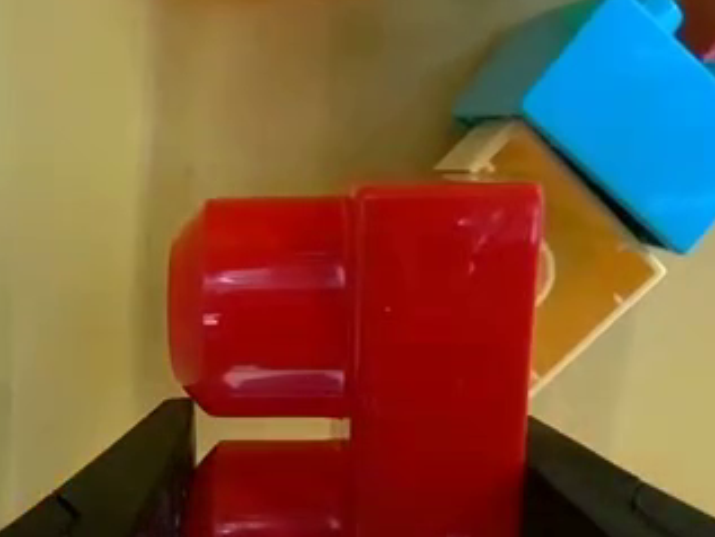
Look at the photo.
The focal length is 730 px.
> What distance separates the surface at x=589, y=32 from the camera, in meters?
Approximately 0.098 m.
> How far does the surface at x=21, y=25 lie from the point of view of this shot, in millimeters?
Approximately 114 mm.
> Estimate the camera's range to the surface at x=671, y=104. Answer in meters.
Approximately 0.101 m.
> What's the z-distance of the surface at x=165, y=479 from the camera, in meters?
Approximately 0.076 m.
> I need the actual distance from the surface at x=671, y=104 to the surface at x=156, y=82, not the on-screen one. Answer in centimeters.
Approximately 7.6 cm.
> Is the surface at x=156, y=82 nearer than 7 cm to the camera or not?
No.
